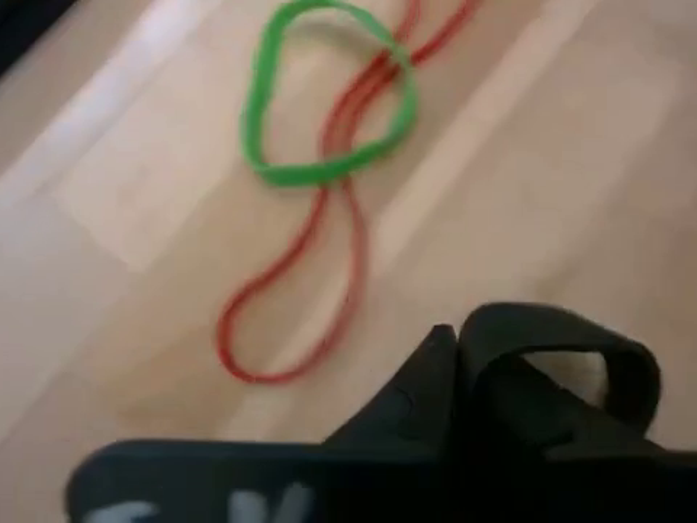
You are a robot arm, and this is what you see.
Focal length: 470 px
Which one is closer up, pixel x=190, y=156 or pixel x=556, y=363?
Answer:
That's pixel x=556, y=363.
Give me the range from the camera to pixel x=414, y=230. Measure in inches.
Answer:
Around 4.7 inches.
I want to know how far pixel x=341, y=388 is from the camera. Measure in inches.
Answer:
The camera is 4.3 inches from pixel x=341, y=388.
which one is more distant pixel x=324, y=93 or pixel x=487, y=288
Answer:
The farther one is pixel x=324, y=93.
